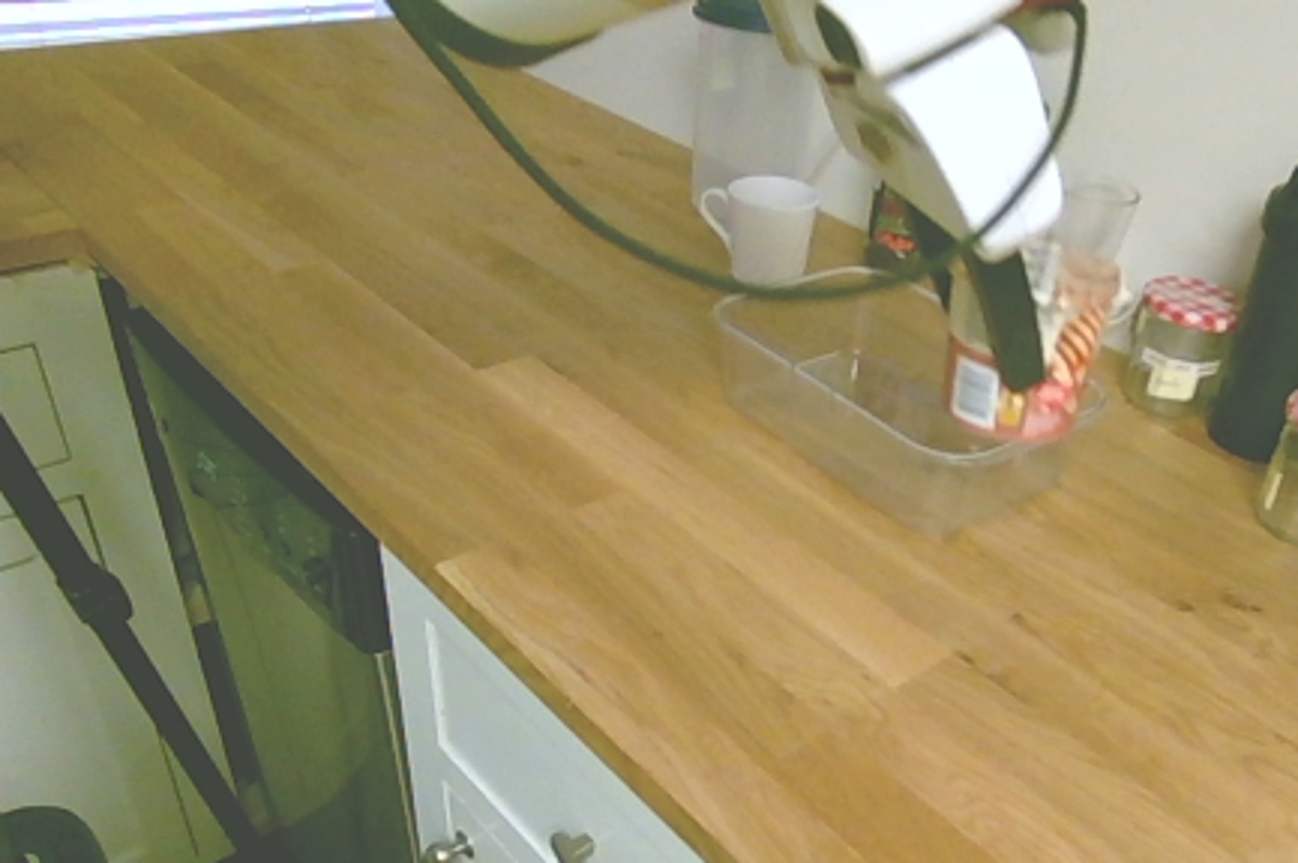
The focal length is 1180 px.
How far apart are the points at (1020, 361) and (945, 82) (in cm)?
16.0
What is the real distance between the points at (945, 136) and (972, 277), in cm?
10.3
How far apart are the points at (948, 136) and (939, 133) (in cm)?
0.4
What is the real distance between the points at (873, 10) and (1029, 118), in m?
0.07
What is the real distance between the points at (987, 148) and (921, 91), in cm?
3.2
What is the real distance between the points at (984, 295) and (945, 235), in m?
0.08
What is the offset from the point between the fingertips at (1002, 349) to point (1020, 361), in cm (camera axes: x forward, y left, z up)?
-3.9, -0.1, -1.3
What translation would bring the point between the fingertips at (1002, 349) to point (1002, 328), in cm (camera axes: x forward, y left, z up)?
-5.6, 1.1, -0.1
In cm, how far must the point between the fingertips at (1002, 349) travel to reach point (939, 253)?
5.7
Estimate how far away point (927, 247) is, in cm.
58.8
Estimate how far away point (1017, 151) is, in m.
0.44
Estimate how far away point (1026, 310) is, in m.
0.54
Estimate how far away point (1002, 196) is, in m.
0.45
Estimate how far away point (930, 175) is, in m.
0.48
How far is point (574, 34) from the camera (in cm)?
43.1
